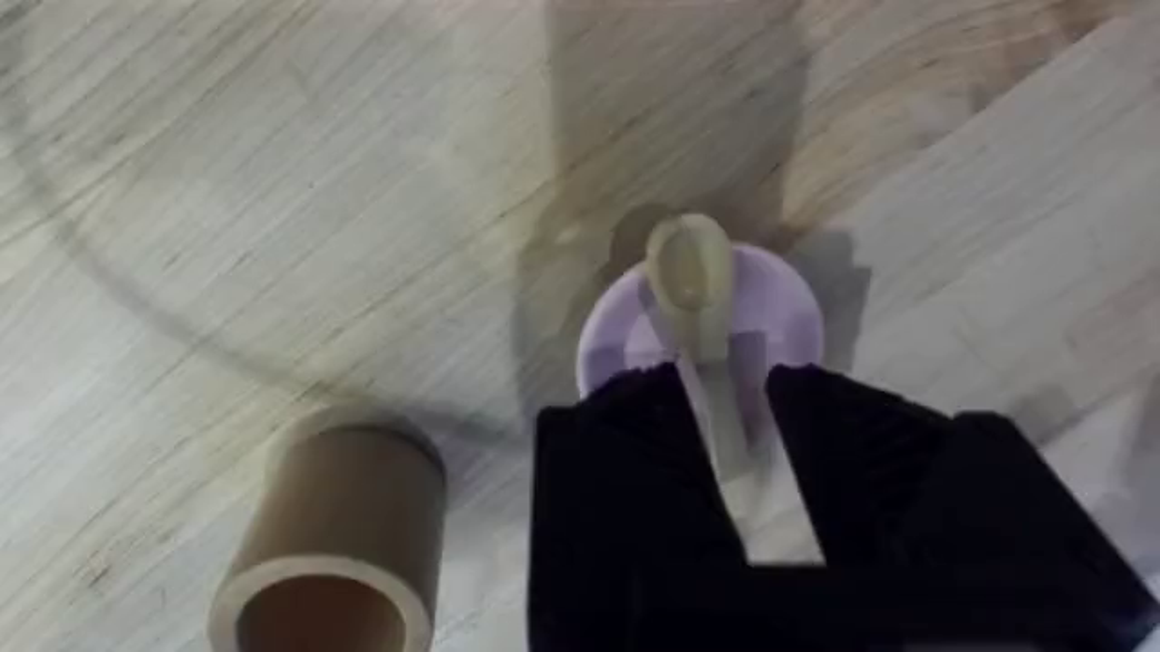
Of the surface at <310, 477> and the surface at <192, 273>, the surface at <192, 273> is lower.
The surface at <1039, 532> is 11.6 cm above the tabletop.
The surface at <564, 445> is 8.5 cm above the tabletop.
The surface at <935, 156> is 0.0 cm above the tabletop.
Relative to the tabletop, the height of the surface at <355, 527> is 4.6 cm.
